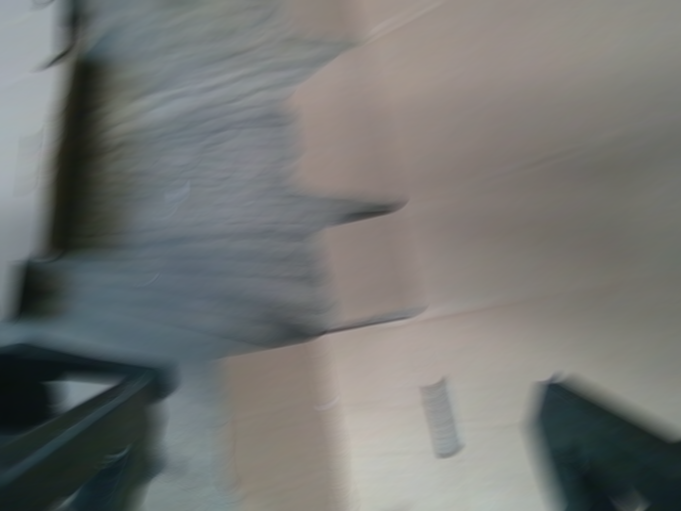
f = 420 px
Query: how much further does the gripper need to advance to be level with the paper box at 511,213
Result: 3.6 inches.
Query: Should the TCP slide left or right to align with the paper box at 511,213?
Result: Right.
